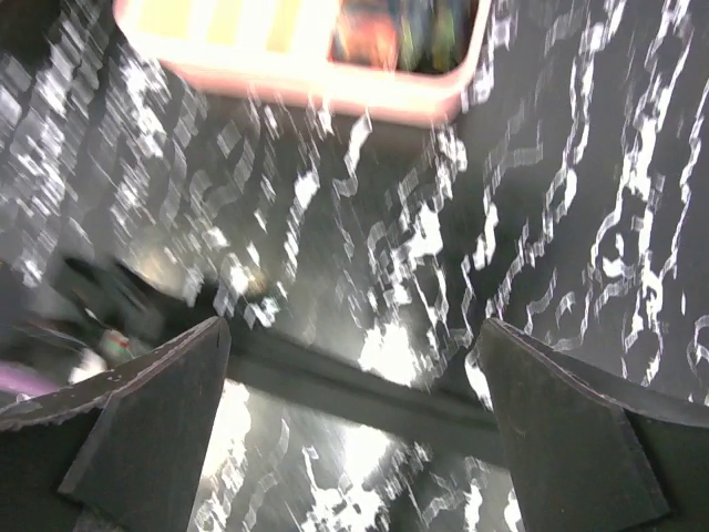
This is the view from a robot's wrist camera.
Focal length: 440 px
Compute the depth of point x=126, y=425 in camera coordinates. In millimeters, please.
The depth is 84 millimeters.
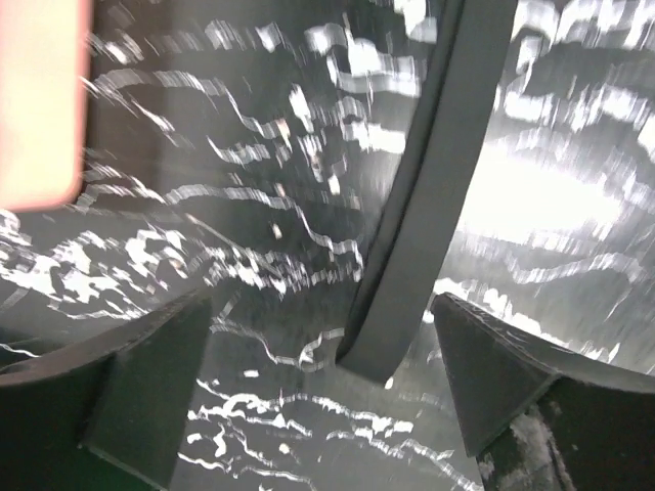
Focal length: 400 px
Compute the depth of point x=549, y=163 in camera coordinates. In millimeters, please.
The depth is 243 millimeters.
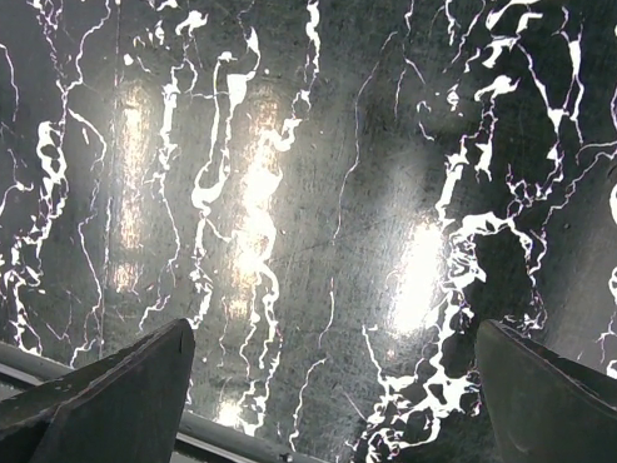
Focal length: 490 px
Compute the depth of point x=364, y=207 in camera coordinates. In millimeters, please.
The depth is 309 millimeters.
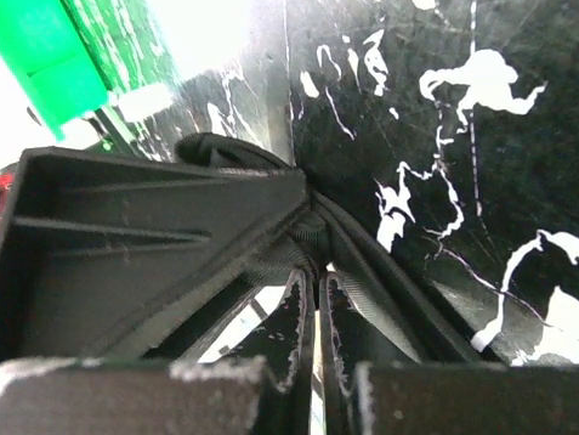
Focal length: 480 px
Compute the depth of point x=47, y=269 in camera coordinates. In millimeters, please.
The depth is 130 millimeters.
